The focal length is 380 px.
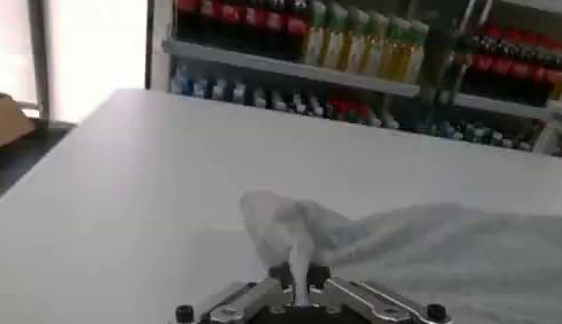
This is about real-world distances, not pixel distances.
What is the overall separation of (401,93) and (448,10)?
0.292m

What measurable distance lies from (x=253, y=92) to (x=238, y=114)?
0.899m

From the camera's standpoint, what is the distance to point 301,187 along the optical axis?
37.5 centimetres

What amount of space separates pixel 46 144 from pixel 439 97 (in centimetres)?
175.7

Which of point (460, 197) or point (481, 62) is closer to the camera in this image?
point (460, 197)

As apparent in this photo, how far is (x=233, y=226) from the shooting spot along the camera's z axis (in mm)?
298

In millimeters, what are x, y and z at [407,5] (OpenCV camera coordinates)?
(512, -636, 1573)

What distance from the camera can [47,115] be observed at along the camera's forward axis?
186.6 centimetres

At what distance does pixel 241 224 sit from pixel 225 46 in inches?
40.48

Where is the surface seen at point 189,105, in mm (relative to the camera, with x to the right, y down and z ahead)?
(-125, -76, 516)

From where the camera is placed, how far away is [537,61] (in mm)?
1375

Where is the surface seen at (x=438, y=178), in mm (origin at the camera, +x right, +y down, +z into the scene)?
(191, 20, 464)

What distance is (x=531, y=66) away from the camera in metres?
1.378

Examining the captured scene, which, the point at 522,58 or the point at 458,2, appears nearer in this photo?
the point at 458,2

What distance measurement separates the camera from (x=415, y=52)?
4.274 ft

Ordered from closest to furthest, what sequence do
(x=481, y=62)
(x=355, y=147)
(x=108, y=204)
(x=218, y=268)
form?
(x=218, y=268) < (x=108, y=204) < (x=355, y=147) < (x=481, y=62)

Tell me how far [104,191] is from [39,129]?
1.961 meters

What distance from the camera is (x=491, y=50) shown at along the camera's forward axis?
1.343 m

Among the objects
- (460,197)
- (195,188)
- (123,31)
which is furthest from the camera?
(123,31)

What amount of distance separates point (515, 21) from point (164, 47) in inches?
56.28

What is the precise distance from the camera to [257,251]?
0.885 ft

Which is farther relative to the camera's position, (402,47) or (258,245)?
(402,47)

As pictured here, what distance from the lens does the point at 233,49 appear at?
122.7 cm
